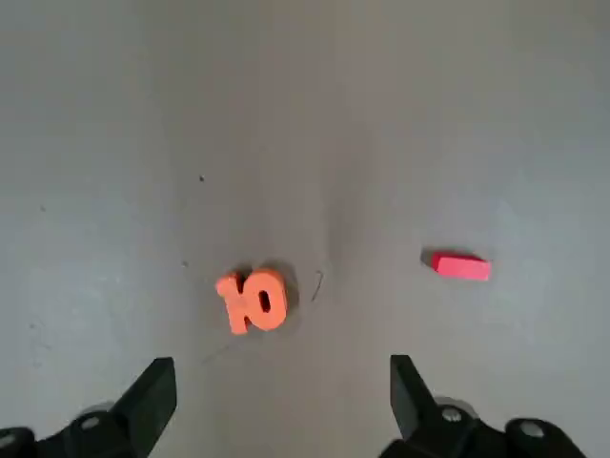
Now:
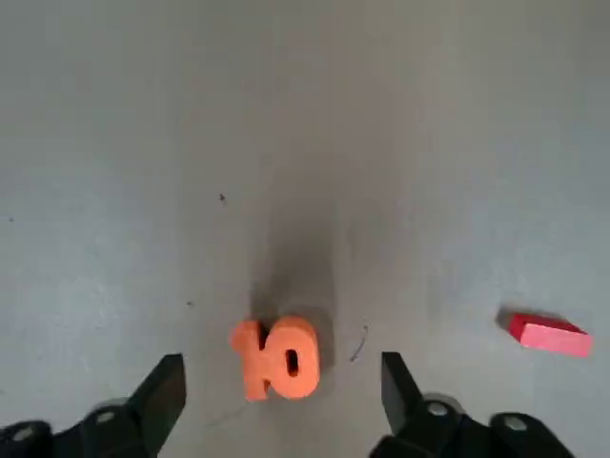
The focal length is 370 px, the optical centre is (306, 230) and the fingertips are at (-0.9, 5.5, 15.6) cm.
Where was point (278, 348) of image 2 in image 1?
[253, 290]
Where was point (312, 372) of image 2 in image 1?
[280, 307]
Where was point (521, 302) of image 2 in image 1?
[438, 243]
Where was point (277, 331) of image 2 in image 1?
[252, 278]
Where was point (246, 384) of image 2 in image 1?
[230, 321]
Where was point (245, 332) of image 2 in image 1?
[227, 280]
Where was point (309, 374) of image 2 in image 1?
[278, 309]
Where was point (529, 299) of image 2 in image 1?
[444, 240]
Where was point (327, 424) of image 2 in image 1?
[297, 350]
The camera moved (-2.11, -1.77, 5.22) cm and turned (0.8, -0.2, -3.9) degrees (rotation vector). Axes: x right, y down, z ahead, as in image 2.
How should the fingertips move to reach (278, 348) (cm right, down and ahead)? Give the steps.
Same point in image 1: (253, 290)
Lens distortion: small
With the camera's turn undone = (253, 290) rotated by (-0.8, 0.2, 3.9) degrees = (250, 292)
Shift in y = 292 − 348 = -56 px
Pixels from centre = 292 − 230 = 62 px
Depth = (focal length × move down − pixels from centre × move ahead) / shift = (370 × (-1.77) − 62 × 5.22) / (-56) = (-654.9 − 323.64) / (-56) = -978.54 / (-56) = 17.5 cm
Right of the camera = (x − centre x) × depth / focal length = (278 − 306) × 17.5 / 370 = -1.3 cm
Down from the camera = (y − centre y) × depth / focal length = (348 − 230) × 17.5 / 370 = 5.6 cm
From the fingertips = (right, down, depth) − fingertips = (-1.3, 5.6, 17.5) − (-0.9, 5.5, 15.6) = (-0.4, 0.1, 1.9) cm
Is that point where the fingertips would close? no
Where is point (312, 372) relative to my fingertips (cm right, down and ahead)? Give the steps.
Same point in image 1: (280, 307)
Lens distortion: small
With the camera's turn undone = (280, 307) rotated by (-0.8, 0.2, 3.9) degrees = (276, 310)
Shift in y = 310 − 372 = -62 px
Pixels from centre = 310 − 230 = 80 px
Depth = (focal length × move down − pixels from centre × move ahead) / shift = (370 × (-1.77) − 80 × 5.22) / (-62) = (-654.9 − 417.6) / (-62) = -1072.5 / (-62) = 17.3 cm
Right of the camera = (x − centre x) × depth / focal length = (312 − 306) × 17.3 / 370 = 0.3 cm
Down from the camera = (y − centre y) × depth / focal length = (372 − 230) × 17.3 / 370 = 6.6 cm
From the fingertips = (right, down, depth) − fingertips = (0.3, 6.6, 17.3) − (-0.9, 5.5, 15.6) = (1.2, 1.1, 1.7) cm
Is that point where the fingertips would close? no
